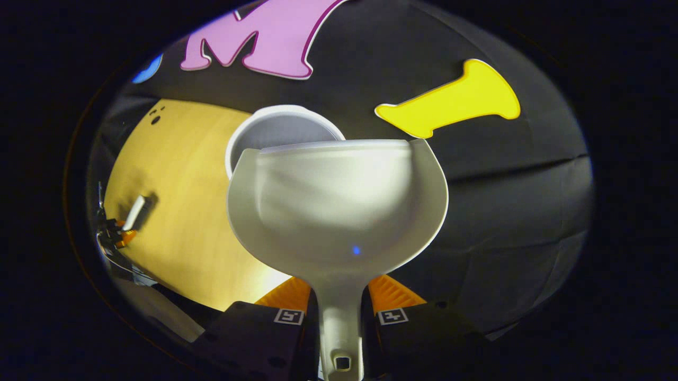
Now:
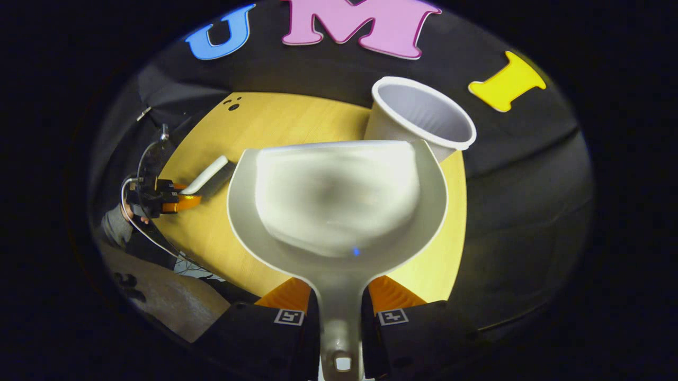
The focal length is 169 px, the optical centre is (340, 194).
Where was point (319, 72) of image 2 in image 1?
[220, 89]
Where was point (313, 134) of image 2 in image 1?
[211, 157]
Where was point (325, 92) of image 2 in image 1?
[231, 105]
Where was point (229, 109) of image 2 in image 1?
[151, 122]
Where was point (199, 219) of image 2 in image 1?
[139, 240]
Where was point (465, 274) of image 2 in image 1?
hidden
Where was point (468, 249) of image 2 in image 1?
hidden
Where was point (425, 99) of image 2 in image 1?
[310, 128]
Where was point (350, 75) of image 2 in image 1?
[246, 93]
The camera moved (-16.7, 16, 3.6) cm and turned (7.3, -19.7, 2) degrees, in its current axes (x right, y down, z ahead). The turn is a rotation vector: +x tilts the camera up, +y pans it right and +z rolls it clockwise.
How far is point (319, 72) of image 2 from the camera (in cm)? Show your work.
In image 1: (220, 89)
Lens distortion: too large to triangulate
Depth ≈ 41.6 cm
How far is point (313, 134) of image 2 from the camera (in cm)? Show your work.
In image 1: (211, 157)
Lens distortion: too large to triangulate
Depth ≈ 51.3 cm
